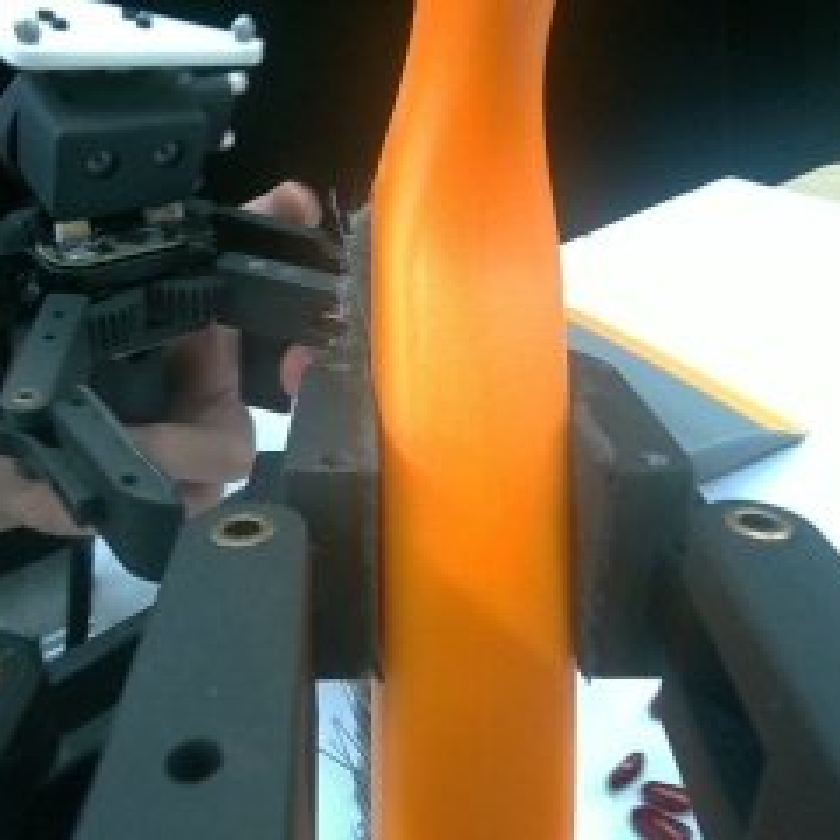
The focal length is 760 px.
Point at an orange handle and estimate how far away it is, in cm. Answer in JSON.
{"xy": [474, 701], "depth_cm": 8.2}
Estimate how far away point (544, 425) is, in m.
0.086
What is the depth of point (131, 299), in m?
0.209
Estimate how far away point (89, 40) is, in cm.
19.1
